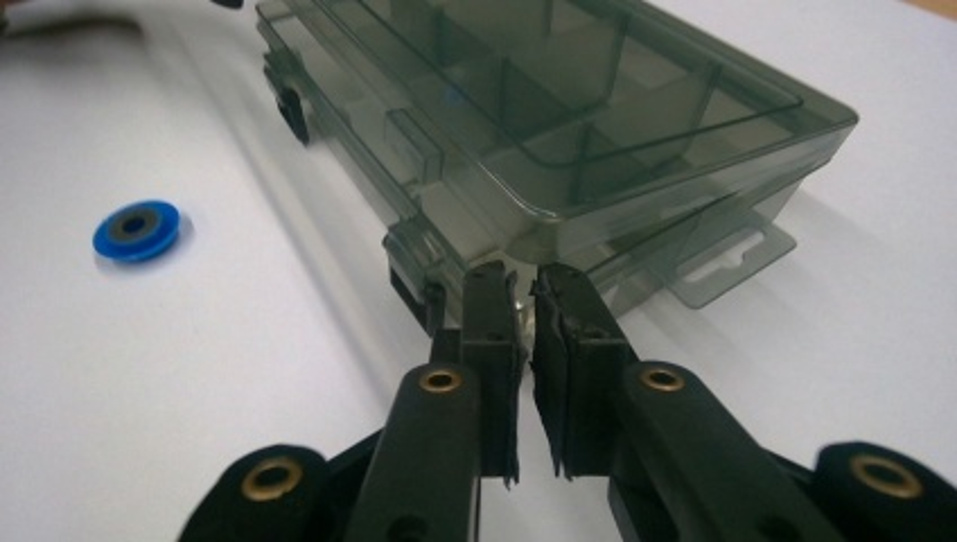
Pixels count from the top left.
Q1. I'm about to grab the blue disc. How wide is it? [centimeters] No need to be exact. Write numbers in words.
A1. Three centimetres.

Q2. what is distance of the blue disc to the camera
[centimeters] No need to be exact. Write numbers in words.
A2. Seventeen centimetres.

